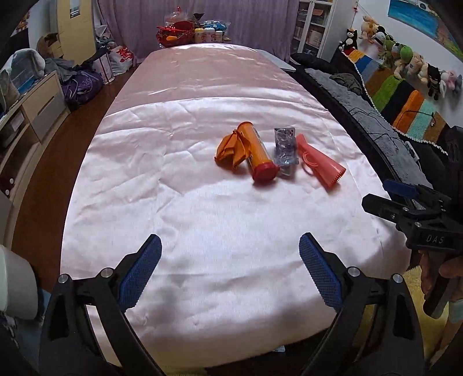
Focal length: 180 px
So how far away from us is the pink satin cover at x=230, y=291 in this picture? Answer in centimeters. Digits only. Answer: 14.8
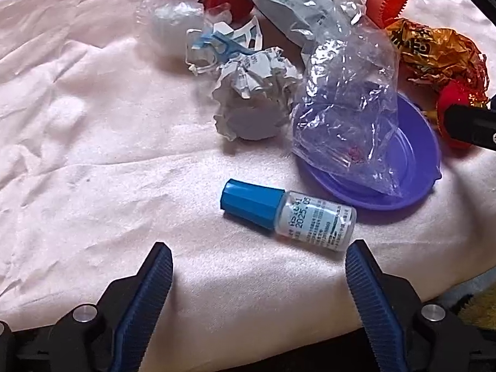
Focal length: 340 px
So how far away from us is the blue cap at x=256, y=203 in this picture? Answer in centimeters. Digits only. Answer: 13.8
